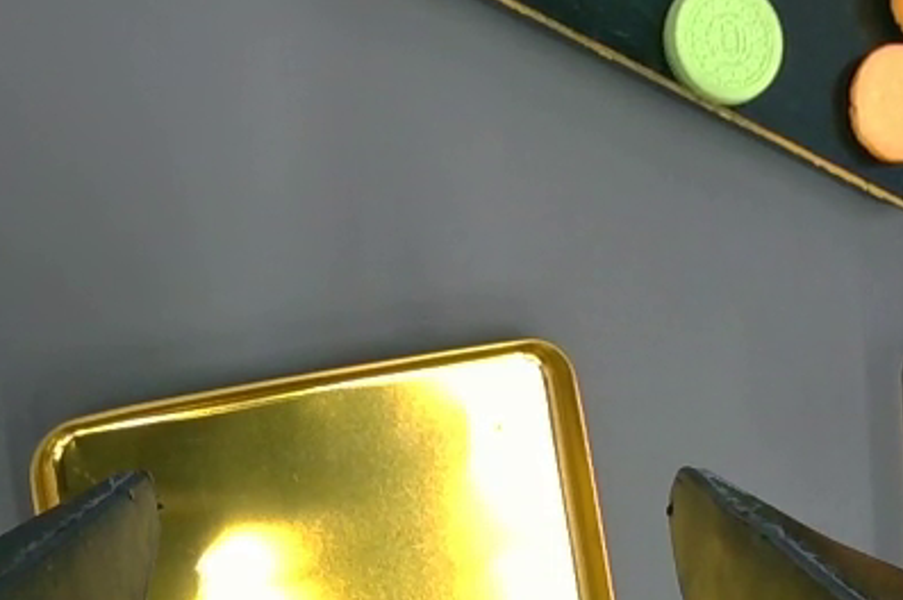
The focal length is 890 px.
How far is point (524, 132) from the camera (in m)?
0.305
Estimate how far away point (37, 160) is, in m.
0.267
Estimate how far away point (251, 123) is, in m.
0.282
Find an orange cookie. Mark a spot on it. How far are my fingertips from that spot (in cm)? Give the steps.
Where the fingertips would meet: pixel (410, 493), depth ≈ 14.9 cm
Orange cookie: pixel (897, 94), depth ≈ 32.9 cm
Forward = object depth - fingertip depth = 32.9 - 14.9 = 18.0 cm
Right of the fingertips ≈ 18.3 cm
Down from the fingertips ≈ -12.6 cm
Total distance = sqrt(forward^2 + right^2 + down^2) = sqrt(18.0^2 + 18.3^2 + (-12.6)^2) = 28.6 cm
